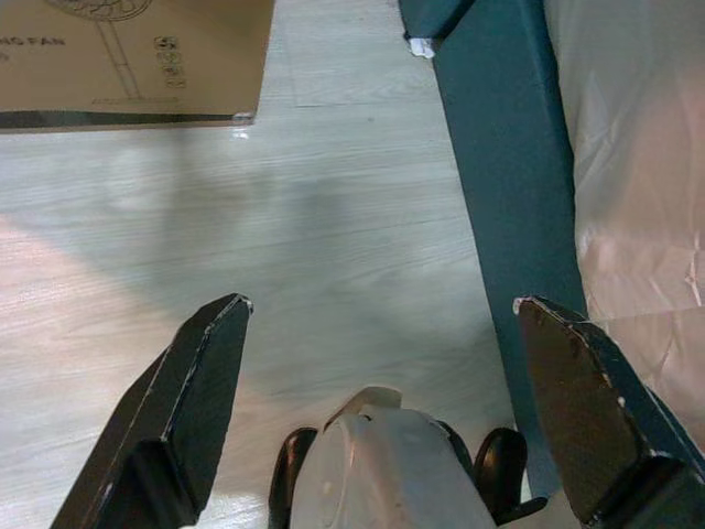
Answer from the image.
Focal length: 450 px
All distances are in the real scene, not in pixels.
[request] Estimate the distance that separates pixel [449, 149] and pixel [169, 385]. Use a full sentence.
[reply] The real-world distance between pixel [449, 149] and pixel [169, 385] is approximately 68 centimetres.
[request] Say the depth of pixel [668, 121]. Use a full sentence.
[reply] The range from the camera to pixel [668, 121] is 38 centimetres.
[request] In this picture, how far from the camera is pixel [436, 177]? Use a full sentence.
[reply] The estimated depth of pixel [436, 177] from the camera is 68 centimetres.
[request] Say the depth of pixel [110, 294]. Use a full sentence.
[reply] The camera sees pixel [110, 294] at a depth of 55 centimetres.
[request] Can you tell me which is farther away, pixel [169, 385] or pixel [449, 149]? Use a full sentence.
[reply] Between pixel [169, 385] and pixel [449, 149], the more distant from the lens is pixel [449, 149].
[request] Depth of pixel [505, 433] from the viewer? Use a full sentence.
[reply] Measured from the camera, pixel [505, 433] is 63 centimetres away.
